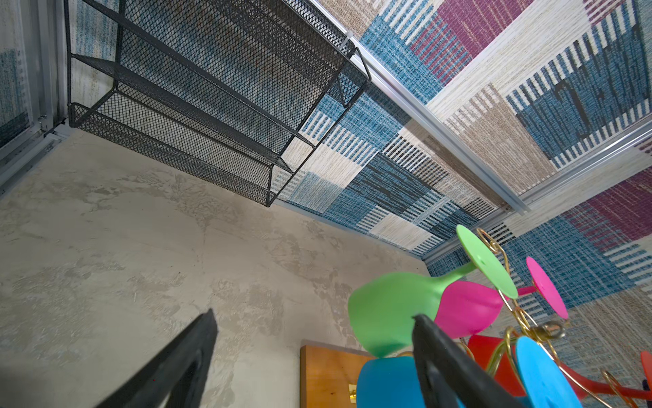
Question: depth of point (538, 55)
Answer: 46.1cm

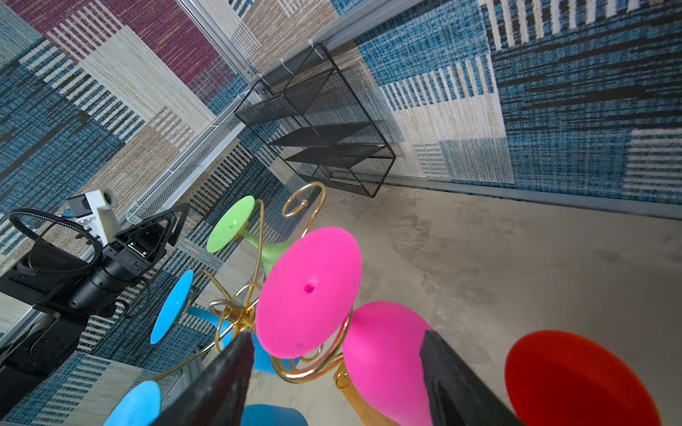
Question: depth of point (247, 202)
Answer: 28.7cm

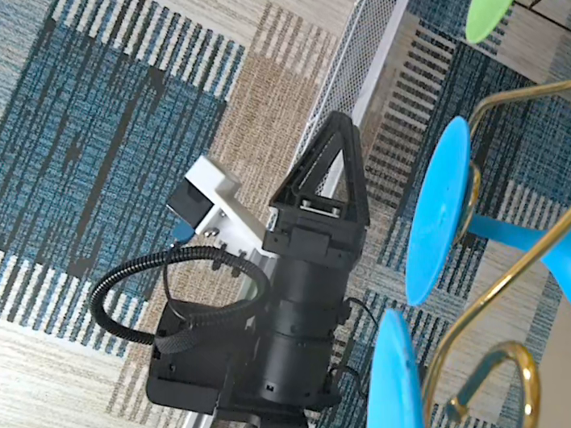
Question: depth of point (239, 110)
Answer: 74.3cm

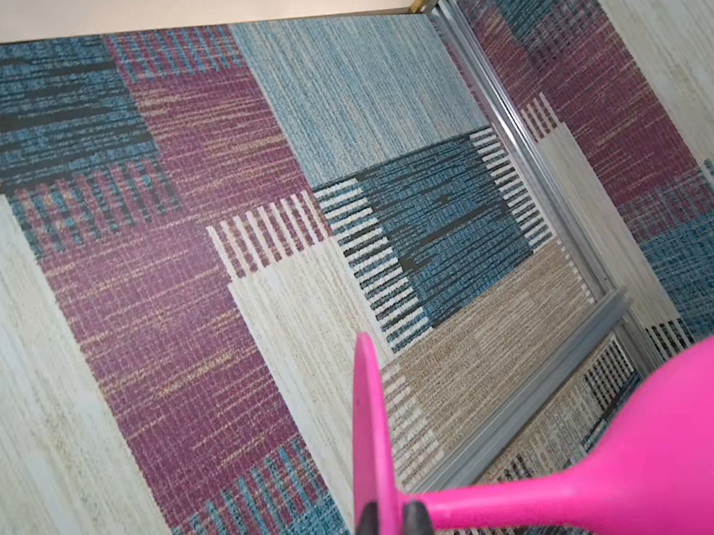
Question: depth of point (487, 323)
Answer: 65.0cm

